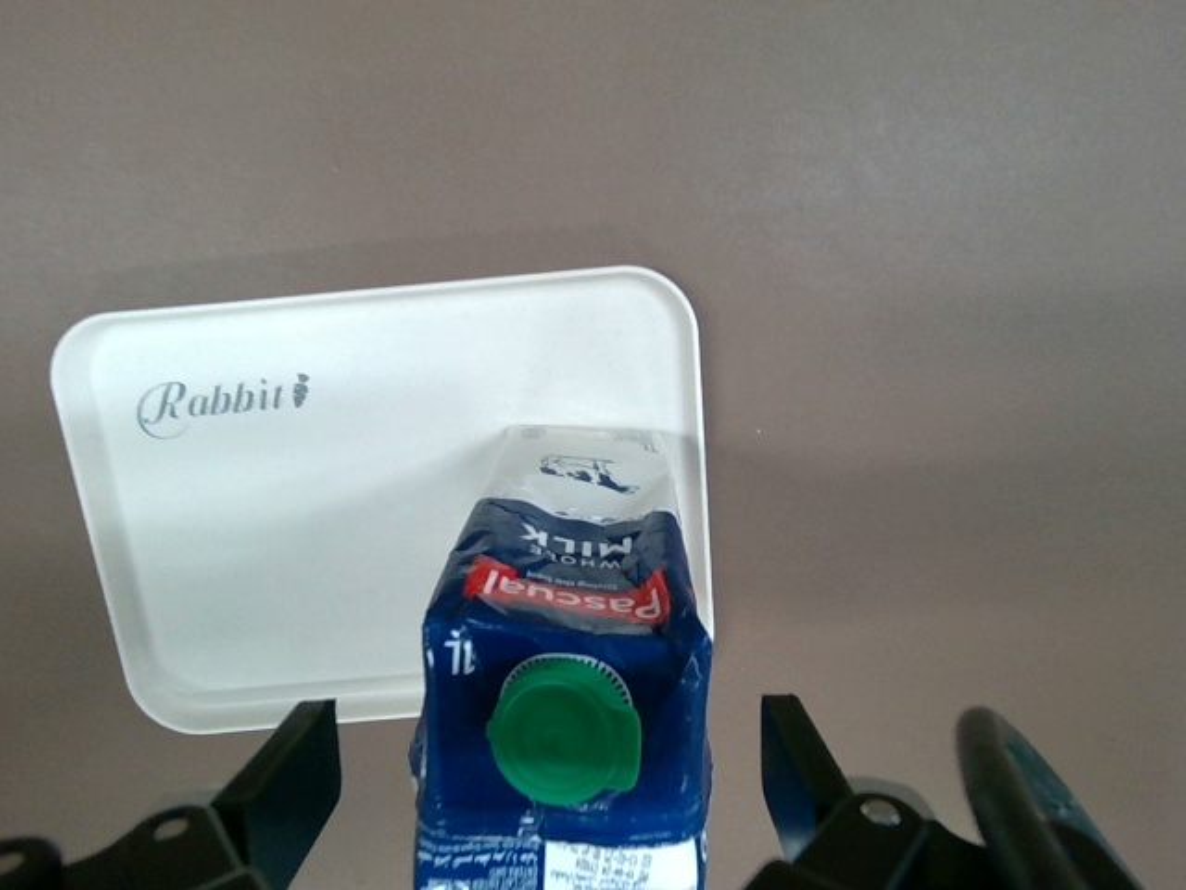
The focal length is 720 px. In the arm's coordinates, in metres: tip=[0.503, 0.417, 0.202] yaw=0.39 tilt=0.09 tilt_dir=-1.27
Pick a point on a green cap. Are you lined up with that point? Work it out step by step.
Green cap: pixel (566, 731)
Spot straight below the gripper: (550, 709)
Gap right in the image ≈ 0.004 m
Gap up in the image ≈ -0.003 m
Image right, in the arm's axes = (cos(yaw), sin(yaw)) = (cos(0.39), sin(0.39)) = (0.925, 0.380)
Image up, in the arm's axes = (-sin(yaw), cos(yaw)) = (-0.380, 0.925)
Move = gap right × image right + gap up × image up = 0.004 × (0.925, 0.380) + (-0.003) × (-0.380, 0.925) = (0.005, -0.001) m
Goal = tip + move = (0.503, 0.417) + (0.005, -0.001) = (0.508, 0.416) m
Distance to move = √(0.005² + (-0.001)²) = 0.005 m
Lined up (within 0.02 m)? 0.005 < 0.02, so yes
